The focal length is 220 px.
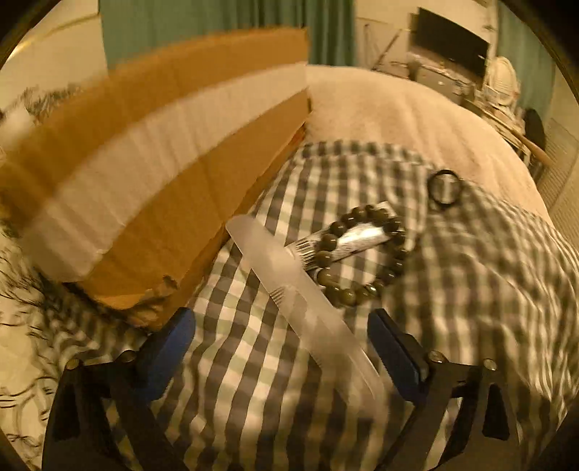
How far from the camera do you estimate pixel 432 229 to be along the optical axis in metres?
0.15

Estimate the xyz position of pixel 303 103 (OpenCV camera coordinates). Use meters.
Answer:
(0.022, -0.144, 0.189)

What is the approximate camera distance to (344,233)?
0.15 meters

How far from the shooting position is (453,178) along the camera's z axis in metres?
0.16

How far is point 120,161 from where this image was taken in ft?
0.19

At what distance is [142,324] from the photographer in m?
0.09

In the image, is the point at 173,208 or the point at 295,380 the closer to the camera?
the point at 173,208

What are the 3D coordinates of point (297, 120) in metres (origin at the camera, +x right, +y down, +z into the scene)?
(0.015, -0.122, 0.188)

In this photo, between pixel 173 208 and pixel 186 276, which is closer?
pixel 173 208

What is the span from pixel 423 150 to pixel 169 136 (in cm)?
28.2

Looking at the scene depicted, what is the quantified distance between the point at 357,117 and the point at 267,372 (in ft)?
0.93

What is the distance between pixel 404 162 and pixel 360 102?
0.12 meters

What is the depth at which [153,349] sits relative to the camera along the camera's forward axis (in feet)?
0.22

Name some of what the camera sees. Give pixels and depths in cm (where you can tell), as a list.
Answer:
- checkered cloth (470, 290): 10.1 cm
- black hair tie (444, 188)
- dark bead bracelet (362, 250)
- white plastic comb (300, 297): 13.0 cm

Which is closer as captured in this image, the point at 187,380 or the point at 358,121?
the point at 187,380

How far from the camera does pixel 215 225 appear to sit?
5.01 inches

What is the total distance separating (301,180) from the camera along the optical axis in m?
0.19

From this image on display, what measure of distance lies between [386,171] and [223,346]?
0.20 meters
